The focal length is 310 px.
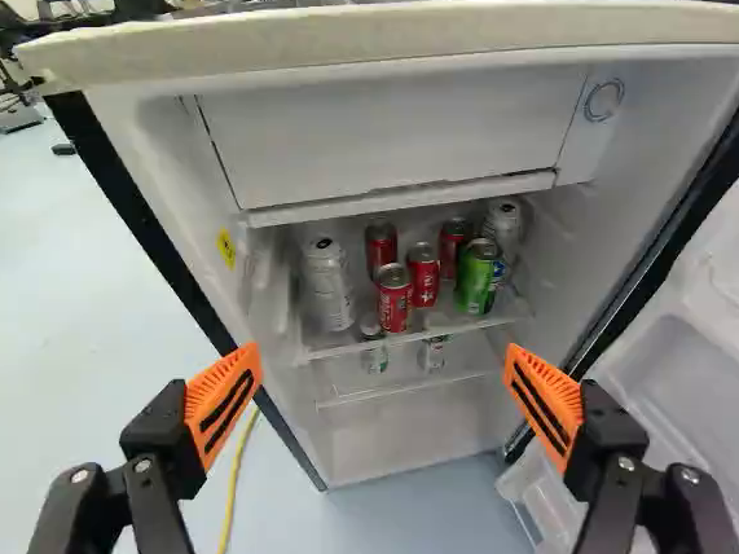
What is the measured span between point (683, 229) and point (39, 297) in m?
1.826

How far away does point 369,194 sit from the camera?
0.326 meters

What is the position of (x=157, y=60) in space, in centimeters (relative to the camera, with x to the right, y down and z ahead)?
(-10.2, -10.4, 15.3)

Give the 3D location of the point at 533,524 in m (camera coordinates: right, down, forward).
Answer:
(0.326, 0.492, 0.582)

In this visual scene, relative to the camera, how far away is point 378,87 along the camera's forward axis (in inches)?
9.61

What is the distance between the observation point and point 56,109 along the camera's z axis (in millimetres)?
162

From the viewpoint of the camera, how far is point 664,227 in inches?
11.15

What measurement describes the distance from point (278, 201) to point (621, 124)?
1.134 ft

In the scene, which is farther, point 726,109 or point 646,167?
point 646,167

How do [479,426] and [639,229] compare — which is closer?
[639,229]

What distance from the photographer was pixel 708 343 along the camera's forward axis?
21.9 cm

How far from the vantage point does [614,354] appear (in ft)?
0.958

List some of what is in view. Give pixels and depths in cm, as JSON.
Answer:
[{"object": "shelf", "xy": [429, 333], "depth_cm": 49.3}, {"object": "fridge", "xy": [395, 27], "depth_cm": 15.7}]

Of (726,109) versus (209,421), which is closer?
(209,421)

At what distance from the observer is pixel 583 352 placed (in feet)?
1.387

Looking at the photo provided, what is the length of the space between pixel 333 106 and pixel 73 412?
1.091 m

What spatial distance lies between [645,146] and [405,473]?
2.371 ft

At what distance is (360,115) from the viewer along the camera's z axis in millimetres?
257
